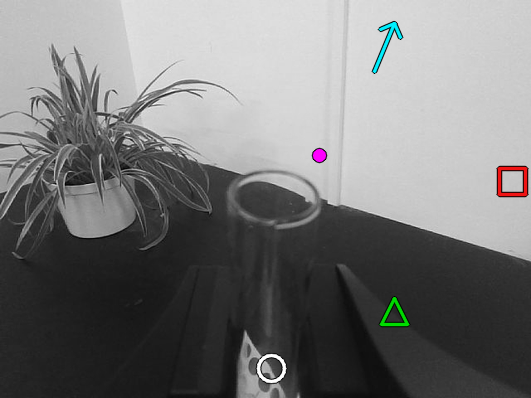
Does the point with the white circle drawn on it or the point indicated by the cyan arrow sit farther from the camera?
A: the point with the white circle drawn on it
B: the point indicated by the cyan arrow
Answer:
B
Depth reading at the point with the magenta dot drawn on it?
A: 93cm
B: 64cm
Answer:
A
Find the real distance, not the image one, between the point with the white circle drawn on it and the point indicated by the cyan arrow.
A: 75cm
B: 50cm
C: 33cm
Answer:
A
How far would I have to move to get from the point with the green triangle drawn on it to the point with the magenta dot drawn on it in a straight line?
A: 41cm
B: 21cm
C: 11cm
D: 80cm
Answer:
A
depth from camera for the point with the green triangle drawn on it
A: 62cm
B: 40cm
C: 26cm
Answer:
A
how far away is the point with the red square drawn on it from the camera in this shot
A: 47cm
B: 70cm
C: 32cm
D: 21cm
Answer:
B
